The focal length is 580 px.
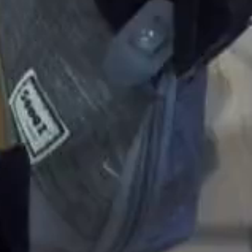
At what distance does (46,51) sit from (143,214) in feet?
0.23

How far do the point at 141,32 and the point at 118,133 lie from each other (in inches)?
1.52

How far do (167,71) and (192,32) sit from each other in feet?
0.06

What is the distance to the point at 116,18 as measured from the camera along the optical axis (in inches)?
7.52

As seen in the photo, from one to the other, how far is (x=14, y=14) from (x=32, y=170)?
6.4 centimetres

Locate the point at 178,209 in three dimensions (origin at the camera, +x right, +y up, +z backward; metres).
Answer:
(0.019, -0.032, -0.226)

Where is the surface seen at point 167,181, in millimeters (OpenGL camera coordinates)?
(14, -19, -207)

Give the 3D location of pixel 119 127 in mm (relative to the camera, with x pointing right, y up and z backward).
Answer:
(-3, -1, -203)

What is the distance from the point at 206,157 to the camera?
289mm

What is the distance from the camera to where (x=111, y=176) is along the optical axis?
21.0 centimetres

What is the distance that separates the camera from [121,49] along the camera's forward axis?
189mm

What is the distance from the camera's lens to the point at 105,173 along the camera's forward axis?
21.1cm

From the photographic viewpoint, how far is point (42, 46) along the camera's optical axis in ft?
0.72

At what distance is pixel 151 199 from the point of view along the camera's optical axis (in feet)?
0.67

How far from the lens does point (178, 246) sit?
25.5 cm

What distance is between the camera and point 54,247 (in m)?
0.23
